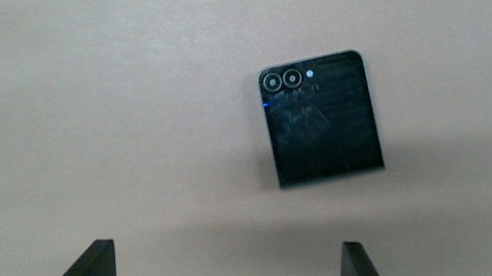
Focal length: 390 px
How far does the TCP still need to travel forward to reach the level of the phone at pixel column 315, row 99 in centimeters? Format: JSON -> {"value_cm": 10.3}
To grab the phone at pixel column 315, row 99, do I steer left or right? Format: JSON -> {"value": "right"}
